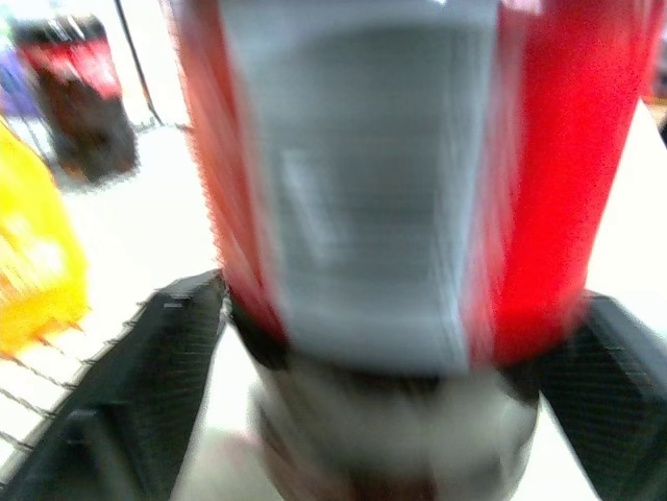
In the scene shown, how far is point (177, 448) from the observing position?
0.227 ft

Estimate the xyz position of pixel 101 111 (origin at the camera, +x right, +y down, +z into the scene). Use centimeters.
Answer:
(-16.5, -10.1, 28.9)

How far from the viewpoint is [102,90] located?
285mm

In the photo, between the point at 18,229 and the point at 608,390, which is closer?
the point at 608,390

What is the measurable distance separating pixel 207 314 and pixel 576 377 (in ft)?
0.226

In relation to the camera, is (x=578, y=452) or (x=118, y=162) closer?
(x=578, y=452)

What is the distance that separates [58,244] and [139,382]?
150 millimetres

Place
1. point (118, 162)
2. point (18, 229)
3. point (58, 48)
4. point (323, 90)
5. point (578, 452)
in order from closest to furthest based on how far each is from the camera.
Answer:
point (323, 90) → point (578, 452) → point (18, 229) → point (58, 48) → point (118, 162)

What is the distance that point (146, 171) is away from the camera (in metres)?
0.358

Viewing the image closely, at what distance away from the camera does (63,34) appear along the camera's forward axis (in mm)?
263

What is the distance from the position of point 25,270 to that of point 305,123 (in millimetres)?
169

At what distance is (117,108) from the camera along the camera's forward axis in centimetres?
30.1

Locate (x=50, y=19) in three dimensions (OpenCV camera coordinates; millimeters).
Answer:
(-184, -153, 265)

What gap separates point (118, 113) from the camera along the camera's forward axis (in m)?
0.303

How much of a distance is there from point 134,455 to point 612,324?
7.7cm

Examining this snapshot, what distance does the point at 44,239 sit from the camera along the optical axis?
16.9 centimetres

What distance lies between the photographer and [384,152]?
5.2cm

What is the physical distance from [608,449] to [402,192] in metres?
0.053

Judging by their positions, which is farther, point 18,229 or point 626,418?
point 18,229

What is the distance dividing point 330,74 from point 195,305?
0.161ft

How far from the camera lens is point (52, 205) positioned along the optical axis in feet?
0.580

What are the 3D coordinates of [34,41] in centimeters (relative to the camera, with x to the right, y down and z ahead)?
(-18.9, -13.4, 25.7)

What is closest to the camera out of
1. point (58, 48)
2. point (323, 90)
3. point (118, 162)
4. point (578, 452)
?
point (323, 90)
